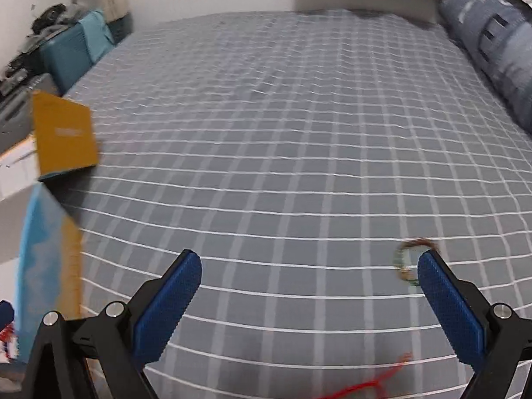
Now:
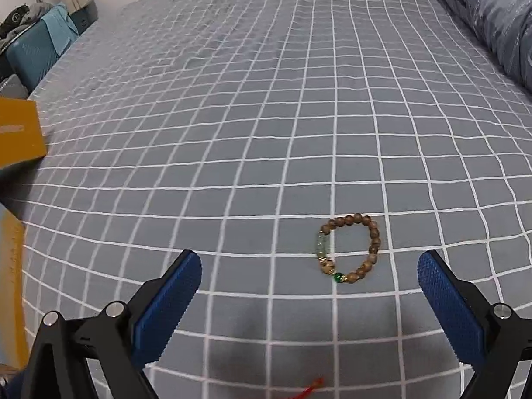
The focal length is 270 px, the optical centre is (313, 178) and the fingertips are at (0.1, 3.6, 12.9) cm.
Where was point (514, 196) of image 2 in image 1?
[526, 226]
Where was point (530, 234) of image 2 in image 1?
out of view
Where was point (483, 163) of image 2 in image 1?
[503, 202]
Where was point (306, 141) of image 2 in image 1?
[374, 180]
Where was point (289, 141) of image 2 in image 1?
[360, 179]
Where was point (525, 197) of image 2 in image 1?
out of view
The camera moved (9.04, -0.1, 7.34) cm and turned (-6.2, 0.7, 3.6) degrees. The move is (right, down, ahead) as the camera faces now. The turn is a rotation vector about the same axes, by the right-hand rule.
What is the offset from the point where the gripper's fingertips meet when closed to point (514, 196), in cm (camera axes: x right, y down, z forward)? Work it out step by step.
Same point in image 1: (526, 226)
Lens distortion: too large to triangulate
Depth ≈ 23.5 cm
Right of the camera ≈ 22.1 cm
Down from the camera ≈ 1.9 cm
From the fingertips = (right, down, depth) − fingertips = (22.1, 1.9, 23.5) − (0.1, 3.6, 12.9) = (22.0, -1.7, 10.6) cm
Between the fingers? no
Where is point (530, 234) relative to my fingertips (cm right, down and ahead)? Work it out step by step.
Same point in image 1: out of view, so can't triangulate
Depth ≈ 20.6 cm
Right of the camera ≈ 22.4 cm
Down from the camera ≈ 5.8 cm
From the fingertips = (right, down, depth) − fingertips = (22.4, 5.8, 20.6) − (0.1, 3.6, 12.9) = (22.3, 2.2, 7.7) cm
Between the fingers? no
